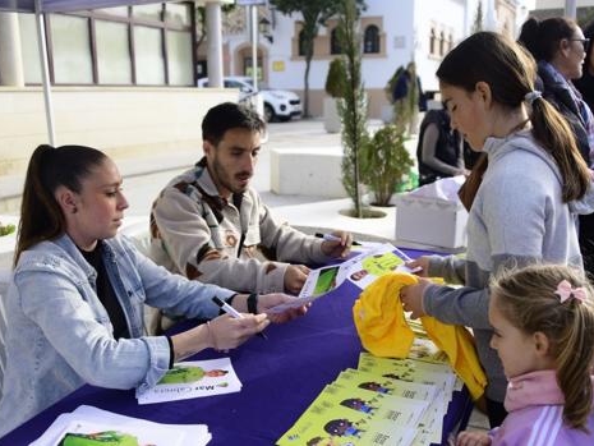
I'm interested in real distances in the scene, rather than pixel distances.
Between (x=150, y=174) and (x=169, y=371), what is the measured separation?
8.08 metres

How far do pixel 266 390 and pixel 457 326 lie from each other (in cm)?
56

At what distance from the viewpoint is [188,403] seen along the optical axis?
1.43m

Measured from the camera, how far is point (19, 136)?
8.42 m

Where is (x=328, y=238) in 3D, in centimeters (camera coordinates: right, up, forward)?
(15, -7, 273)

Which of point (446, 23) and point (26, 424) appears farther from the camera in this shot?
point (446, 23)

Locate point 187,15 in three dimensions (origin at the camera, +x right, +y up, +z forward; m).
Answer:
(-2.27, 4.27, 12.15)

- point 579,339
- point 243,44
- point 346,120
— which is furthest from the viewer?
point 243,44

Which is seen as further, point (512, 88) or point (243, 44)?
point (243, 44)

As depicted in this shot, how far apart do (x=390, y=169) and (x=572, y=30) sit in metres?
3.33

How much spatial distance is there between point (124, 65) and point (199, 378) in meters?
10.3

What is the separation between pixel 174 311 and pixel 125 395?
62 centimetres

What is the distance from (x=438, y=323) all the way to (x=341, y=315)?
0.46m

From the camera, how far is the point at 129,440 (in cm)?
126

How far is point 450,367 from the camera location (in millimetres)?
1613

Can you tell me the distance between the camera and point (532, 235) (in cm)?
134

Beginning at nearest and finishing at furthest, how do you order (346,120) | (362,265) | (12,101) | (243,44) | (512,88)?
(512,88) < (362,265) < (346,120) < (12,101) < (243,44)

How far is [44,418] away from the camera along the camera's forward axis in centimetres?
139

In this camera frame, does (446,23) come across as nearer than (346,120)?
No

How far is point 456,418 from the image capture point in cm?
140

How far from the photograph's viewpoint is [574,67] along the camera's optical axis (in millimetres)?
2904

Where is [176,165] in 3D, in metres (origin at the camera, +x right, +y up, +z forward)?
(-2.07, 0.99, 10.14)

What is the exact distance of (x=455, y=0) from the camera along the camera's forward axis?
97.6 feet
